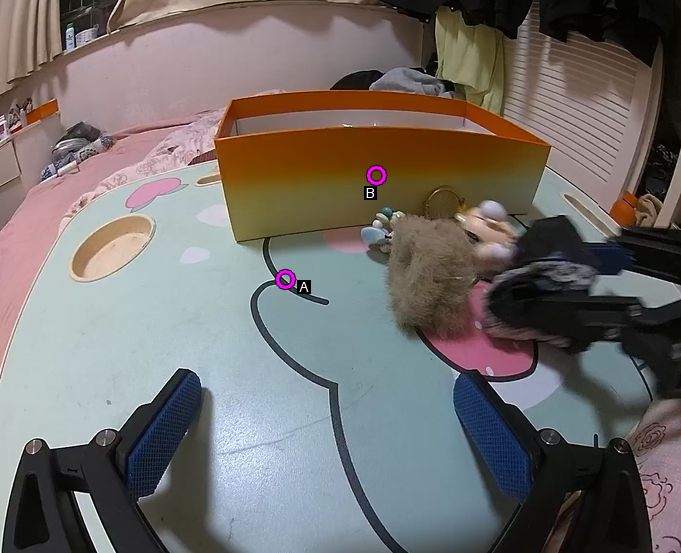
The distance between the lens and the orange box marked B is 16.8 cm.
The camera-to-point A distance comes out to 15.7 cm.
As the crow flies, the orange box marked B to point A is 8.0 cm.
